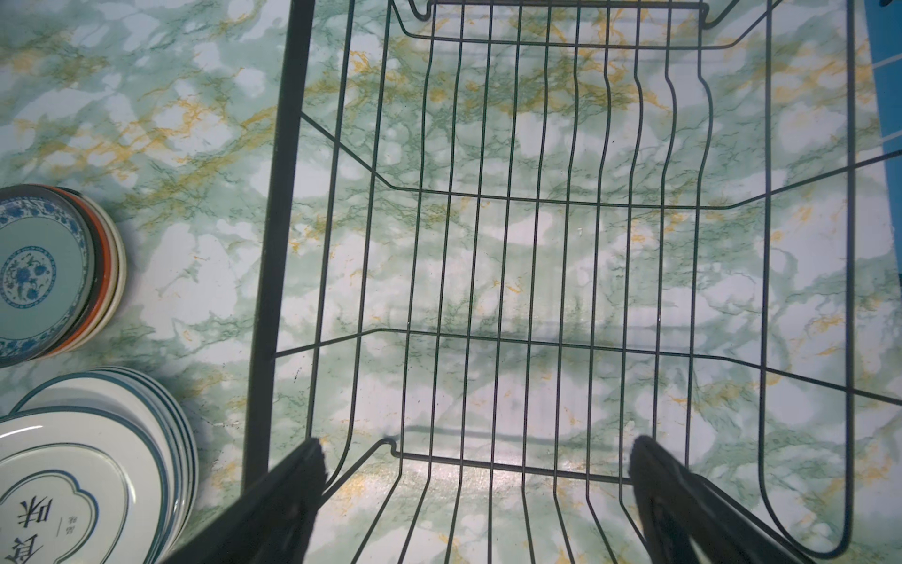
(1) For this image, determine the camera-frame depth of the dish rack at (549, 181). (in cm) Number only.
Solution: 29.3
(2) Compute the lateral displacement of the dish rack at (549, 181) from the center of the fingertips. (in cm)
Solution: right 7.3
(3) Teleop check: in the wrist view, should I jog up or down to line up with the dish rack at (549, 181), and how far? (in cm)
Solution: up 3.1
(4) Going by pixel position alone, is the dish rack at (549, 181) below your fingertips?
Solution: no
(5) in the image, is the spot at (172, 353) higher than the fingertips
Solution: yes
